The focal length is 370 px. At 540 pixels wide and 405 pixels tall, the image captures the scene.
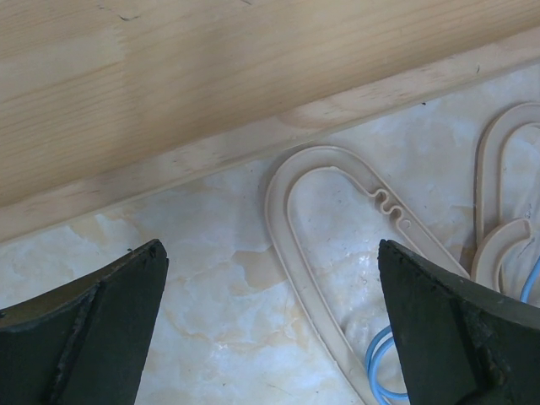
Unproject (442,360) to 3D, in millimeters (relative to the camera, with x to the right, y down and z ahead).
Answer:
(44, 40, 92)

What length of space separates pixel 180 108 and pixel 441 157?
173 mm

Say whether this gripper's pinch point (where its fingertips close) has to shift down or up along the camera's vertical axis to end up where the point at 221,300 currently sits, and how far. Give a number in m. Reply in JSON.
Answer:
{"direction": "down", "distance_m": 0.044}

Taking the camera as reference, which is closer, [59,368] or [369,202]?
[59,368]

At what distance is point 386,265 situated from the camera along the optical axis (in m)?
0.138

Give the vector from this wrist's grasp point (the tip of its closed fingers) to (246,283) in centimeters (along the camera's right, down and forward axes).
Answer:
(-1.6, 3.3, 8.7)

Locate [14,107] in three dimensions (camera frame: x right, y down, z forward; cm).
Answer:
(-14.9, -5.5, 21.2)

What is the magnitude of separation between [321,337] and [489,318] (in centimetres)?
18.1

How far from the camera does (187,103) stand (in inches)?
8.72

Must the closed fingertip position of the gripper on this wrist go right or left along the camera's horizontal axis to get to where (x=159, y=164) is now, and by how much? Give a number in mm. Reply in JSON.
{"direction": "left", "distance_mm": 54}

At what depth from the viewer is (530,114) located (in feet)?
0.812

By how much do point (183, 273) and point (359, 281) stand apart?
11.5 cm

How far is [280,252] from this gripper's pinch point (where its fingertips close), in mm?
89

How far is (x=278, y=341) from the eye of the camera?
0.788 feet

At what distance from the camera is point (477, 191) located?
0.810 feet

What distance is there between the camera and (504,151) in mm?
244

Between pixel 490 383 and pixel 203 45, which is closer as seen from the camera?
pixel 490 383

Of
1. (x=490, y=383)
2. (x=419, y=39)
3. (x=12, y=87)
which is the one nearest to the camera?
(x=490, y=383)

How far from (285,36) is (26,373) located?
0.215 metres

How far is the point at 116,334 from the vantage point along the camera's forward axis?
4.00 inches

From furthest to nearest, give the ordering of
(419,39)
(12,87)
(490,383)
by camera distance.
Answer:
(419,39) > (12,87) > (490,383)

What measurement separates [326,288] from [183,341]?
99mm

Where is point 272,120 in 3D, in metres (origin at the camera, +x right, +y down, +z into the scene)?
(0.001, -0.041, 0.180)

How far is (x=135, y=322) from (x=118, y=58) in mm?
167

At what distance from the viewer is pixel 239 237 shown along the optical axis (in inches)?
9.22

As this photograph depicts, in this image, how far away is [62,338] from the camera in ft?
0.251
